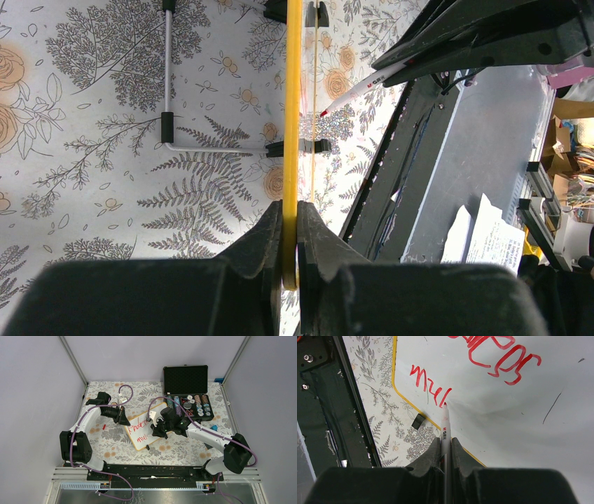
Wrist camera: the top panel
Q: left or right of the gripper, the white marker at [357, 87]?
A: Right for the white marker at [357, 87].
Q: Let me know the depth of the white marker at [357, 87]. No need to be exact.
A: It's roughly 24 cm from the lens.
